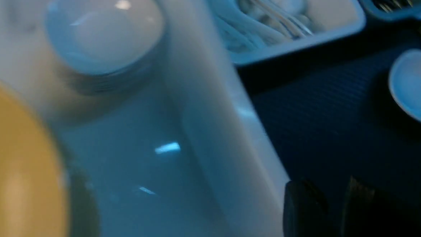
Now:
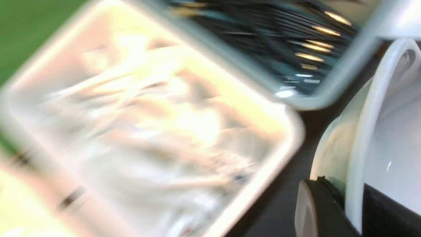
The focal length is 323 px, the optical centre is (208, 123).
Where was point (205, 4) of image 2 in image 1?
out of view
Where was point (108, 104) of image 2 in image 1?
out of view
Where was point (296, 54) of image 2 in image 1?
out of view
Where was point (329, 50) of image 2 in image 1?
out of view
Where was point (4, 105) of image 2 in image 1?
out of view
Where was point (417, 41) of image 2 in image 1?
out of view
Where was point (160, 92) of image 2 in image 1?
out of view
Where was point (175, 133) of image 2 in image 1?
out of view
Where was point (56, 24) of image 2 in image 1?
out of view
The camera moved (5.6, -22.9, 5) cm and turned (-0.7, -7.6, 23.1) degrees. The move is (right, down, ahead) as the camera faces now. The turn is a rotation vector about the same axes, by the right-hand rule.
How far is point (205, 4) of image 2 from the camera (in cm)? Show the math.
Match in image 1: out of view, so can't triangulate
Depth ≈ 50.1 cm
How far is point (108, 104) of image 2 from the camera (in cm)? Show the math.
Match in image 1: out of view, so can't triangulate
Depth ≈ 41.4 cm
